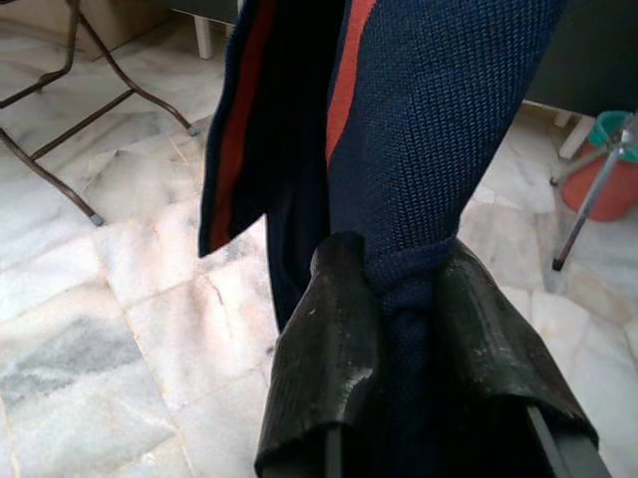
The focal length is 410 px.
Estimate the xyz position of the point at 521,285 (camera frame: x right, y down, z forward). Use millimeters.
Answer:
(531, 137, 1050)

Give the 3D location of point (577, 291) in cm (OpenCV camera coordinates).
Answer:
(68.3, 15.5, 105.7)

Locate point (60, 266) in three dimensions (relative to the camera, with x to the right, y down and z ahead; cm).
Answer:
(-61.5, 8.0, 95.5)

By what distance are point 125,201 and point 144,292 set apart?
1.033ft

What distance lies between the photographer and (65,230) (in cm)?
102.4

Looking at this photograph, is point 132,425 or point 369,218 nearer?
point 369,218

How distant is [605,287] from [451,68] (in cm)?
127.2

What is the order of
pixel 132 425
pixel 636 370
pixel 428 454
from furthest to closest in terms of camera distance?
pixel 636 370, pixel 132 425, pixel 428 454

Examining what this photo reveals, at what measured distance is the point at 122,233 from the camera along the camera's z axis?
1.032m

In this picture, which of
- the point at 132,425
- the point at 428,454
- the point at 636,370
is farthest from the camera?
the point at 636,370

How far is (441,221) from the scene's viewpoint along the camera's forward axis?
67 mm

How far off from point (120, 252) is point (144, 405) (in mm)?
391

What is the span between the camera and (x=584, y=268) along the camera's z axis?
1116 mm

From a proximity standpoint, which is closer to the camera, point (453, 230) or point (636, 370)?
point (453, 230)

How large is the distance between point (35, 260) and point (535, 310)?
1.226 m

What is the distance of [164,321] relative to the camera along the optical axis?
0.885 metres

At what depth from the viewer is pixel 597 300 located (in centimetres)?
104.3

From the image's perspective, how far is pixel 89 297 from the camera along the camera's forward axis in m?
0.909

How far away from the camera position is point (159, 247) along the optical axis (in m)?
1.015

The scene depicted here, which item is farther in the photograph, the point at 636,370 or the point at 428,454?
the point at 636,370

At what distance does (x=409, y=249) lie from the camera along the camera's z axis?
0.066 m

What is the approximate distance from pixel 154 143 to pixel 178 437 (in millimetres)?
906

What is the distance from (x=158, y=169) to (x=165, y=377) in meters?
0.651
